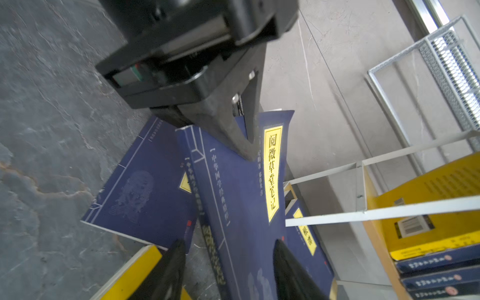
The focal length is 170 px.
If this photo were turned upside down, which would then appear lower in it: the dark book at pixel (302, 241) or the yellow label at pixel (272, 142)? the yellow label
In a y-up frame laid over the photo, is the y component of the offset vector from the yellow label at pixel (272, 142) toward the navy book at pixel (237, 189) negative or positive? negative
